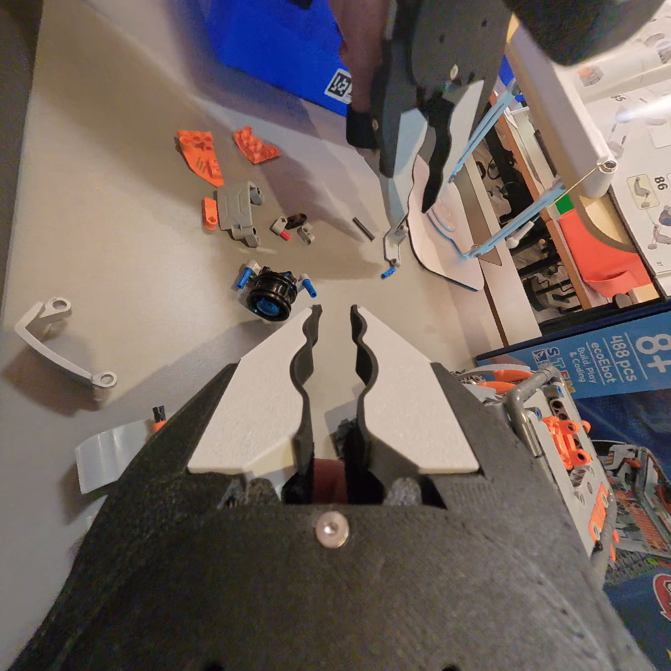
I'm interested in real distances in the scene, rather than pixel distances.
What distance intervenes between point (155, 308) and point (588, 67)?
1.444 feet

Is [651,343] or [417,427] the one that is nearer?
[417,427]

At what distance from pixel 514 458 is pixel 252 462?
2.38 inches

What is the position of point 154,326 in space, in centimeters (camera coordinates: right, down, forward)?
(-10.5, -0.5, 16.3)

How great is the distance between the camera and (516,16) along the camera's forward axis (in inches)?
4.58

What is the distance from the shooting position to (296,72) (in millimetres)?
289

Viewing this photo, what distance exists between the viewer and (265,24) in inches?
9.46

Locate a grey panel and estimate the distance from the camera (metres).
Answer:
(236, 210), 0.203 metres

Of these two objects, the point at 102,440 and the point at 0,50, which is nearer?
the point at 102,440

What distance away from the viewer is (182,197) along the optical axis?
0.650 feet

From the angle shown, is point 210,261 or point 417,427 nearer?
point 417,427

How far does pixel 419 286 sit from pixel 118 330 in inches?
11.61

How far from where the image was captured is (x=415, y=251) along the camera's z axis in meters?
0.35

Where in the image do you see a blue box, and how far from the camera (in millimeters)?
[599, 359], 260 millimeters

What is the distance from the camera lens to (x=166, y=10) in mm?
243

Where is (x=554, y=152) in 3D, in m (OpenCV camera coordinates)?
(0.219, -0.183, 0.282)

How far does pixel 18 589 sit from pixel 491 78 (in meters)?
0.36

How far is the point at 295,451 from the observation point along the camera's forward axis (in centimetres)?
7.1

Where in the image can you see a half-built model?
[566,446]

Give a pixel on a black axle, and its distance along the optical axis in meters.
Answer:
(363, 229), 0.306 meters

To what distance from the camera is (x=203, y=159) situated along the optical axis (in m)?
0.21
